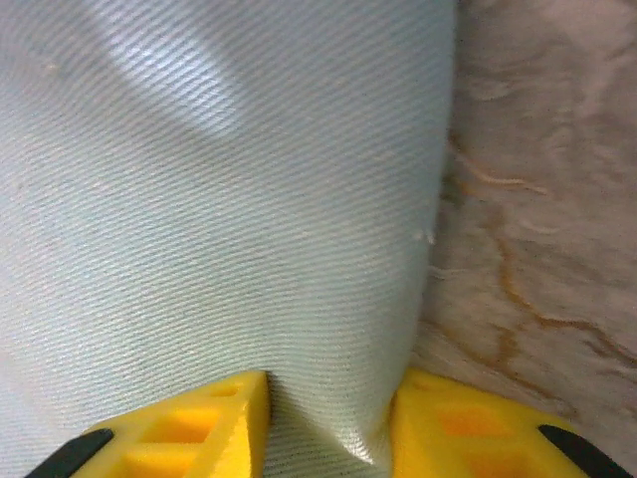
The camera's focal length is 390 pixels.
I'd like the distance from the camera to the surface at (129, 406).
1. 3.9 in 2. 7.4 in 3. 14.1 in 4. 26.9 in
1
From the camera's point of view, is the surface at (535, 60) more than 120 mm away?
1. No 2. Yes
1
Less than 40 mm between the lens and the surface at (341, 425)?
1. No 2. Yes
1
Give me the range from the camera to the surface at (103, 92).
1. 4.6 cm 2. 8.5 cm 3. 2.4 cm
2
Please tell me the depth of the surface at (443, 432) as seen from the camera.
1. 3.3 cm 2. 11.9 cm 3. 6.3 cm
3
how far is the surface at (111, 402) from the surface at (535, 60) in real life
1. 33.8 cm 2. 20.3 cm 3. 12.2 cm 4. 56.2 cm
3
